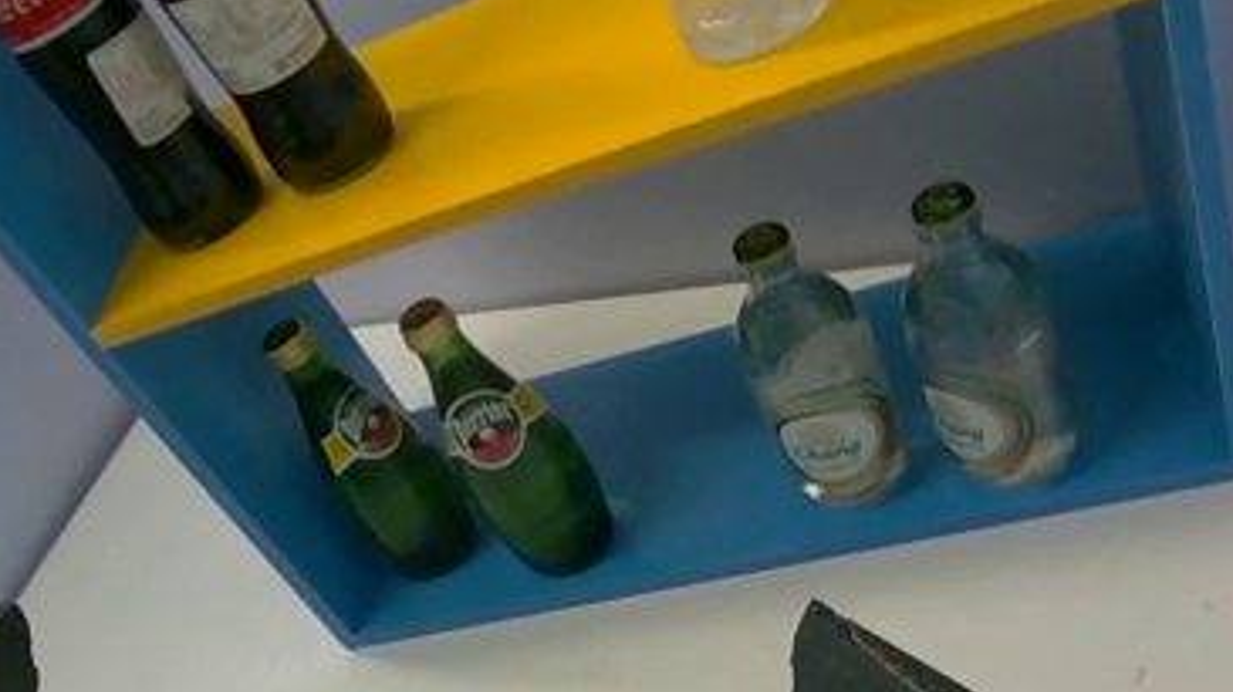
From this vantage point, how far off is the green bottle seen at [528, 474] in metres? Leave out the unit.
0.713
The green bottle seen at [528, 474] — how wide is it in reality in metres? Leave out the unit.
0.056
